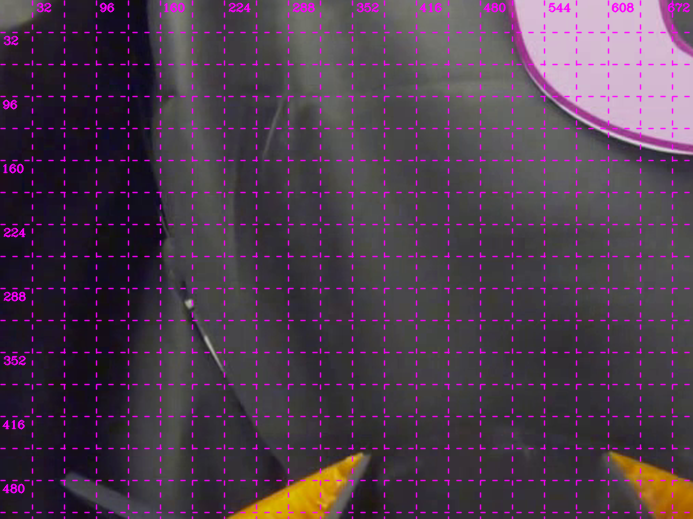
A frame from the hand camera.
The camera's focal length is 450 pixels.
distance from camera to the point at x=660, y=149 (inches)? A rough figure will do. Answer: It's roughly 8 in from the lens.
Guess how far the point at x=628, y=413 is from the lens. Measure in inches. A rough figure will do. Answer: 10 in from the camera.
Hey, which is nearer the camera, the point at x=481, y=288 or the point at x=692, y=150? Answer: It looks like the point at x=692, y=150 is nearer.
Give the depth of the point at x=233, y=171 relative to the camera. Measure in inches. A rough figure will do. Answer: It's 12 in away.
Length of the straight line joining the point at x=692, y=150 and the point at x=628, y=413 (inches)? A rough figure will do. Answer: approx 8 in
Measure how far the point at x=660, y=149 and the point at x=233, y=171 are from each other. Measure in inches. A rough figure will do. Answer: The distance is about 11 in.
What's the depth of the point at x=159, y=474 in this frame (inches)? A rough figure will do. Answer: Roughly 12 in.
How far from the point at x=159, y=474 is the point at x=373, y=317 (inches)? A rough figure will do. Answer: Looks like 10 in.
